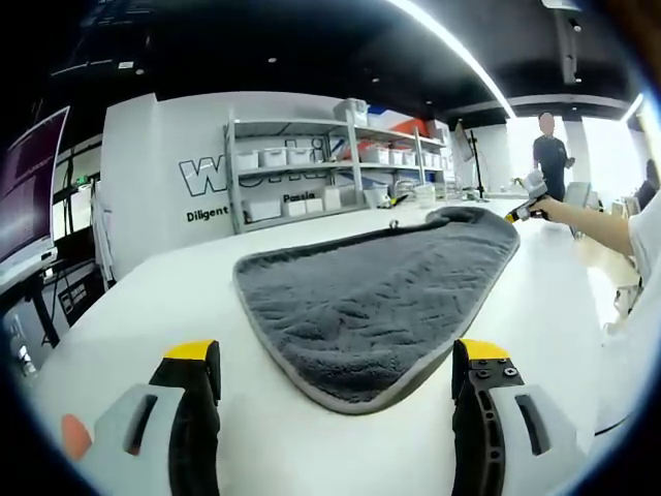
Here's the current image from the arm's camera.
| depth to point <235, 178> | 75 in |
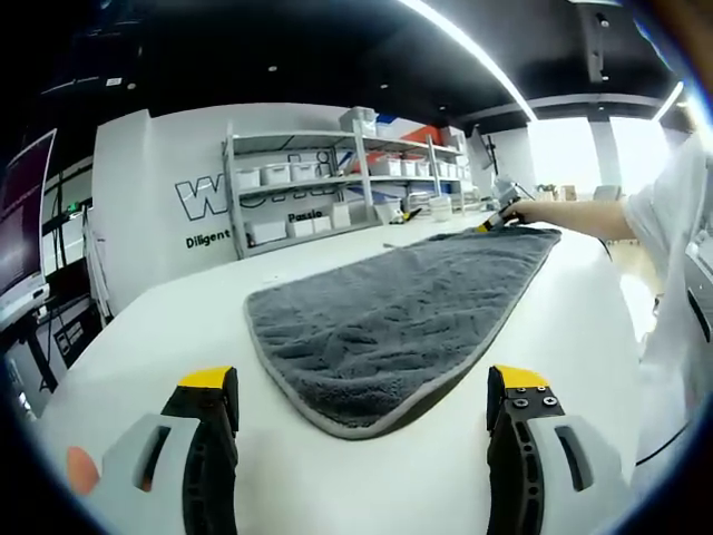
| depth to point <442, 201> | 46 in |
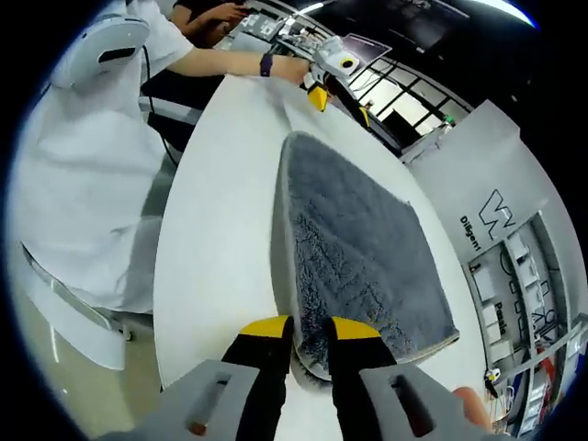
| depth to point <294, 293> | 5 in |
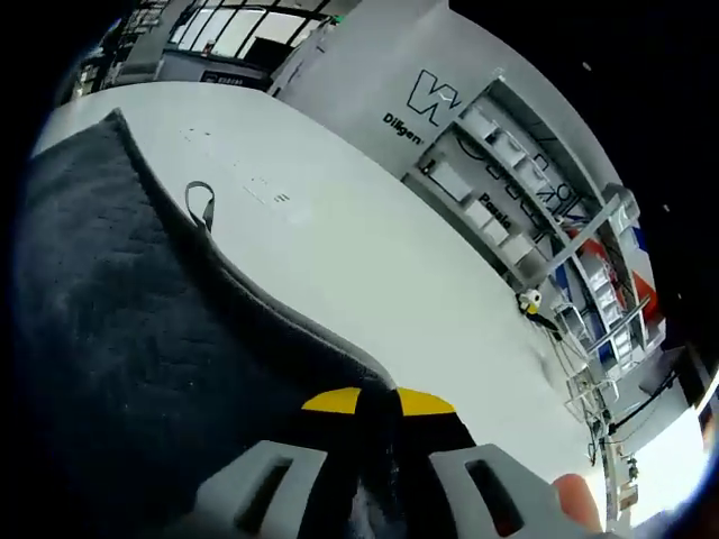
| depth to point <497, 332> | 17 in |
